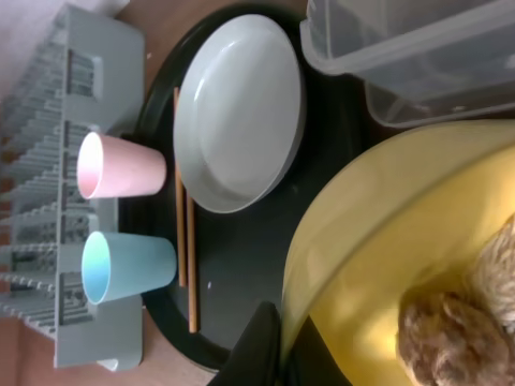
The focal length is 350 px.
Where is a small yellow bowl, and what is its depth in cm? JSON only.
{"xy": [385, 198], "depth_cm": 8.1}
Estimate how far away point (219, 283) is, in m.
0.36
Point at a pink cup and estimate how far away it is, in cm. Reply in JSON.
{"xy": [120, 166], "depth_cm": 38.6}
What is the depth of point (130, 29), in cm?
50.8
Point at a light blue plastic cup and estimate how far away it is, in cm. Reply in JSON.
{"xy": [128, 261], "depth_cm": 36.6}
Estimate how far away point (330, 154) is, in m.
0.28
